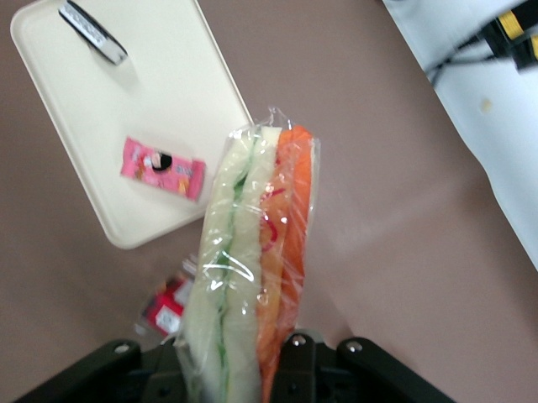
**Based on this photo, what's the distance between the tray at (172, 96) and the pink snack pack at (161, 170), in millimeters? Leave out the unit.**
116

